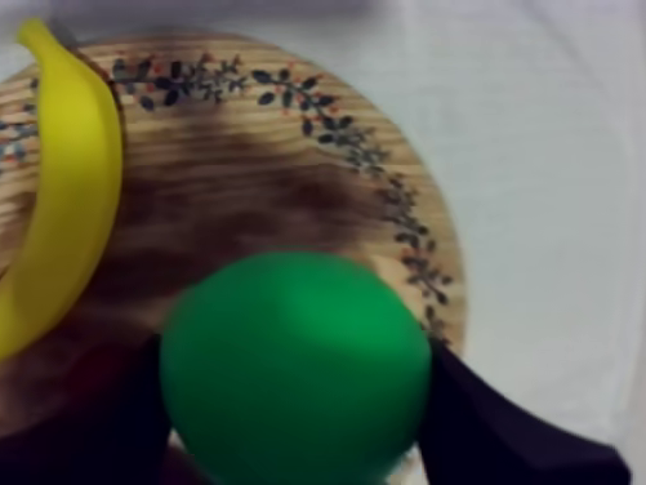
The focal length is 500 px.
How much distance separates the camera from the surface at x=624, y=39, in centimeters? Just the number.
28.5

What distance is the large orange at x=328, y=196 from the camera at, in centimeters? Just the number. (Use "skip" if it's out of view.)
skip

So how far is the surface at x=68, y=364 from the surface at x=566, y=320, in centimeters? Just the number.
30.9

